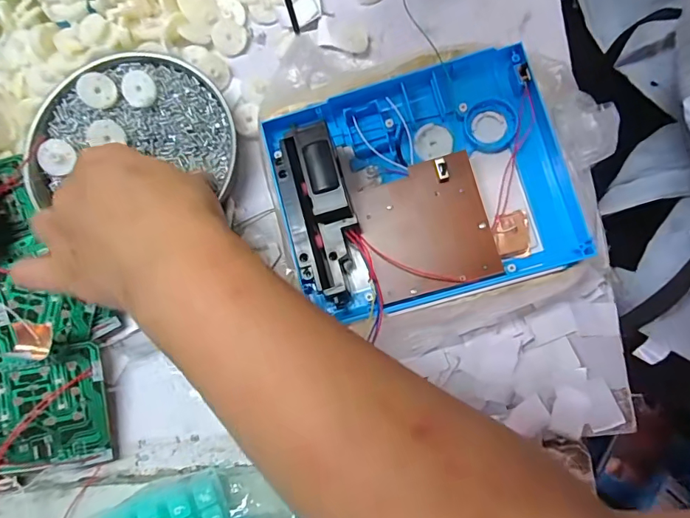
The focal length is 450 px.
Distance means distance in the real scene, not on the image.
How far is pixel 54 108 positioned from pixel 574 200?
340mm

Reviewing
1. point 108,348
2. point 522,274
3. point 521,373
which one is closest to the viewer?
point 522,274

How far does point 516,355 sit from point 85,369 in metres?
0.266

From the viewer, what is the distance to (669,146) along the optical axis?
1.048 feet

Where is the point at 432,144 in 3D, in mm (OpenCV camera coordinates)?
(54, -70, 277)

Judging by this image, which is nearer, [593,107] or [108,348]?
[593,107]

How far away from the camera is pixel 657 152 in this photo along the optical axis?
0.324 meters

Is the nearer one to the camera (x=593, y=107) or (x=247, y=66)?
(x=593, y=107)

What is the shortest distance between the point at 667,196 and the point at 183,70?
0.349 metres

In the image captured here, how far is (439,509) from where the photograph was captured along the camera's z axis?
12.8 centimetres

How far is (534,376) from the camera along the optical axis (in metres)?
0.273

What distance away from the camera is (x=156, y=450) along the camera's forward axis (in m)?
0.291

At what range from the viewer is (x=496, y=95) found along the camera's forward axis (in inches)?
10.64

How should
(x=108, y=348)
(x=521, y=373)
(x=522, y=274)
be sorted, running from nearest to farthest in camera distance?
(x=522, y=274), (x=521, y=373), (x=108, y=348)

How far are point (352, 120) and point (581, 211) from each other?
14.5 centimetres

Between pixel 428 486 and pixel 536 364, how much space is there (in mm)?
170

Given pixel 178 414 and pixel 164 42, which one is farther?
pixel 164 42

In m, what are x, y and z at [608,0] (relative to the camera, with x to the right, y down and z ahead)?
(0.217, -0.212, 0.367)

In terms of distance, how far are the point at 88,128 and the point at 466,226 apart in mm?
256

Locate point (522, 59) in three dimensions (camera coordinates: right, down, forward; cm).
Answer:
(10.3, -11.6, 26.2)

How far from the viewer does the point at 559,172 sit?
0.852 feet

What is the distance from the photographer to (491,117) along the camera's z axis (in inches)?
10.79

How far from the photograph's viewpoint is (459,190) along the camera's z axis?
259mm
